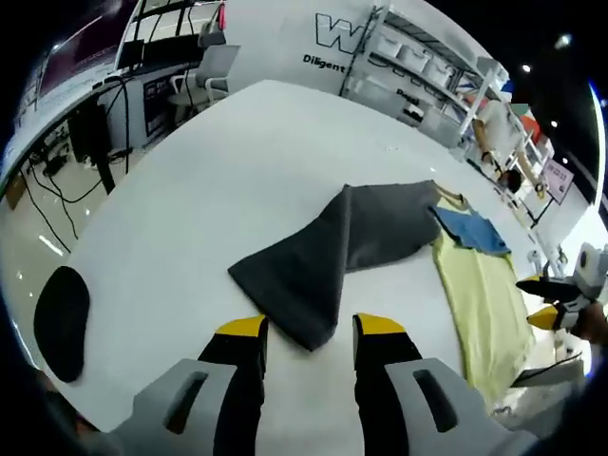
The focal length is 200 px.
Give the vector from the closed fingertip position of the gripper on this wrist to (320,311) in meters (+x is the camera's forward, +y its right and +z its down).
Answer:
(0.017, 0.011, 0.012)

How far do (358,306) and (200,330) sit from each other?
5.03 inches

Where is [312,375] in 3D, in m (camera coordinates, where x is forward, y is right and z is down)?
(0.114, 0.002, 0.104)

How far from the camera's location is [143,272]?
0.401 feet

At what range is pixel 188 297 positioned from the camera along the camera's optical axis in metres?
0.126

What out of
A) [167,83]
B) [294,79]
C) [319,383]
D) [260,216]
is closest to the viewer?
[319,383]

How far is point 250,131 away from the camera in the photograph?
32.0 centimetres

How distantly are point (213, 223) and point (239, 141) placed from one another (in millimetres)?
176

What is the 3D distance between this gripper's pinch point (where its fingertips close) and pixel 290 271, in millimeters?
42

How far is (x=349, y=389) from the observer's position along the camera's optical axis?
0.111m

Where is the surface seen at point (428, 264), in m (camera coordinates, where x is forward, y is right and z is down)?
(0.219, 0.151, 0.047)

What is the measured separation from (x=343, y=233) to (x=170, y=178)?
0.211m

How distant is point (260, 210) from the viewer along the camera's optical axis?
20.3 centimetres

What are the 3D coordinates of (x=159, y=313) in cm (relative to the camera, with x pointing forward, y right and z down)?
(10.8, -11.1, 6.4)

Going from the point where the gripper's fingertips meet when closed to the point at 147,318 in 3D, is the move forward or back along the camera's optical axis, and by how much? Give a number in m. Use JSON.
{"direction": "back", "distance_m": 0.023}

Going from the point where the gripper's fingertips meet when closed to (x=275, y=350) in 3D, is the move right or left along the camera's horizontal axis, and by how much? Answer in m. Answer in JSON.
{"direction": "left", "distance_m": 0.021}

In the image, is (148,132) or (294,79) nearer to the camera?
(148,132)

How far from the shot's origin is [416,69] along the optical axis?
1401mm

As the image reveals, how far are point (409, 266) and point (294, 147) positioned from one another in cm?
24.9

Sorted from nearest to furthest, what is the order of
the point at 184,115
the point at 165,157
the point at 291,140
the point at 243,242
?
the point at 243,242 < the point at 165,157 < the point at 291,140 < the point at 184,115

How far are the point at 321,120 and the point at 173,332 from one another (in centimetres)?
51.6

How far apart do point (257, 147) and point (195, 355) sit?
28.0 cm

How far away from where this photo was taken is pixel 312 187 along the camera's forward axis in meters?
0.252

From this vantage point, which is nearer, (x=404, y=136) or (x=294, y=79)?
(x=404, y=136)

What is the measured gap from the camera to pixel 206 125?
30.3 centimetres

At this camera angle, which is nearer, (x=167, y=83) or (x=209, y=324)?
(x=209, y=324)

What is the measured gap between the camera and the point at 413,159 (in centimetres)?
48.9
